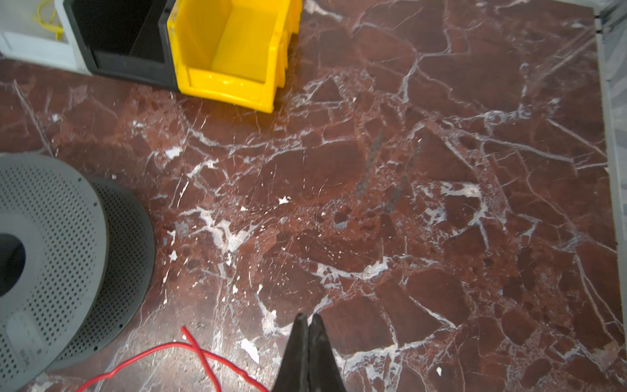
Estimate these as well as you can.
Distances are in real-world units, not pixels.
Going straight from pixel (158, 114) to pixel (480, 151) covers four hundred thirty-five millimetres.
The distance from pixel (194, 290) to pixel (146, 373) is eighty-eight millimetres.
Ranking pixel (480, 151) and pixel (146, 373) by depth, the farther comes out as pixel (480, 151).
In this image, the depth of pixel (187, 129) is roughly two hundred ninety-six millimetres.
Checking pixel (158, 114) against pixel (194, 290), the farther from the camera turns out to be pixel (158, 114).
